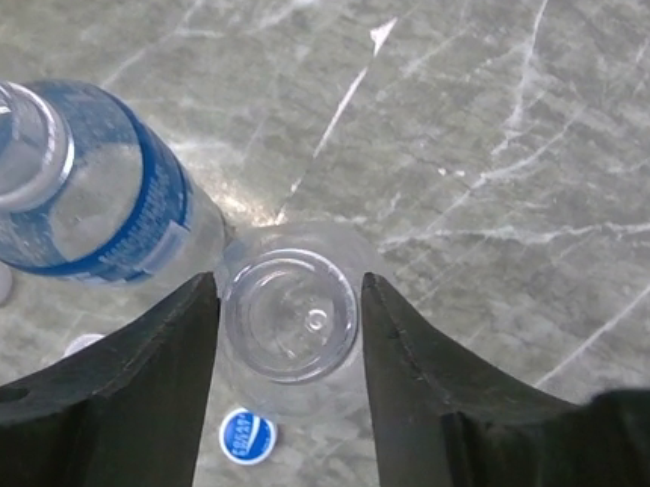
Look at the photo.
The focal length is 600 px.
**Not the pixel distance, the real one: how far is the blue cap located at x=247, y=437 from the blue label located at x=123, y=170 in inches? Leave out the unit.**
7.4

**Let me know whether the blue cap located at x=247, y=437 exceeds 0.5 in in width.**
Yes.

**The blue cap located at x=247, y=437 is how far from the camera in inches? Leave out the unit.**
12.2

